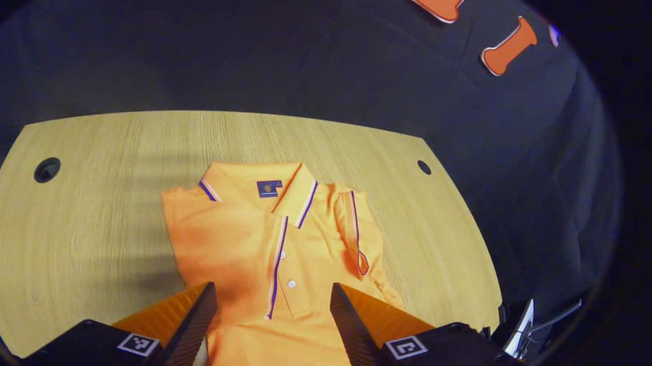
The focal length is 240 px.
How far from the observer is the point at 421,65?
41.3 cm

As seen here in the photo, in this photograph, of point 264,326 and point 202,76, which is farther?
point 202,76

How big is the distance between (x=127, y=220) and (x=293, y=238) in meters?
0.238

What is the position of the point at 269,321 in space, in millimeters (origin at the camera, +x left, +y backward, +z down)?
(59, -226, 190)

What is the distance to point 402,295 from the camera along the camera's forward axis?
1.140ft

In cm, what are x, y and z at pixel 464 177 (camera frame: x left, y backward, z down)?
(-57.4, -82.6, -3.1)

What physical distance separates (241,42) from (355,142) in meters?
0.372

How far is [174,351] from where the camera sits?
5.1cm

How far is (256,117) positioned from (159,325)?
472mm

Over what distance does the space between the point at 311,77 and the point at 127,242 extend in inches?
17.37

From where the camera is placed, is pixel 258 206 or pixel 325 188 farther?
pixel 325 188

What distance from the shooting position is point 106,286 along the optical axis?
15.2cm

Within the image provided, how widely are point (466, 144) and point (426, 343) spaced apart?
2.921ft

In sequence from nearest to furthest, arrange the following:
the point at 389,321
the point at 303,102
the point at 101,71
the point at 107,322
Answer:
the point at 389,321 < the point at 107,322 < the point at 101,71 < the point at 303,102

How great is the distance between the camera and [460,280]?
17.51 inches

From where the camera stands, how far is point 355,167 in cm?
50.1

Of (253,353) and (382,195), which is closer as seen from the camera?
(253,353)

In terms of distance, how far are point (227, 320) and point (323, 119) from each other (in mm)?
513

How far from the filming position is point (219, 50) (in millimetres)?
285

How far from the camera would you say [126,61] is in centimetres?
21.5

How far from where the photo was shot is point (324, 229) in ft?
1.152

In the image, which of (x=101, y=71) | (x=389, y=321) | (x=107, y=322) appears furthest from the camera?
(x=101, y=71)

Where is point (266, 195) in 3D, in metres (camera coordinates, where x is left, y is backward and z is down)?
(0.091, -0.345, 0.023)
